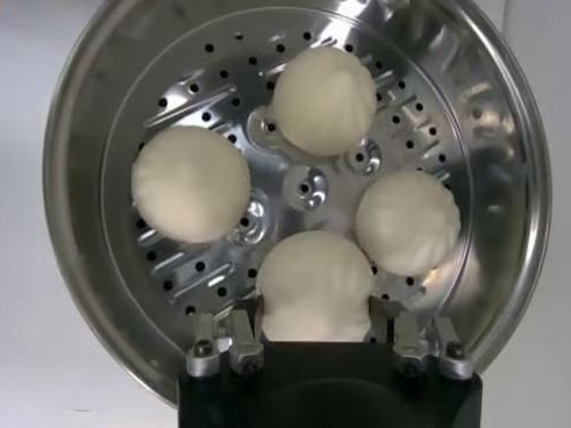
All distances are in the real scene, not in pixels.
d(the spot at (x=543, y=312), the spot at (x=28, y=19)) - 709 mm
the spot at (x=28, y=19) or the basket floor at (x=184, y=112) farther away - The spot at (x=28, y=19)
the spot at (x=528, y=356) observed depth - 470 mm
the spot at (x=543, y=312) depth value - 484 mm
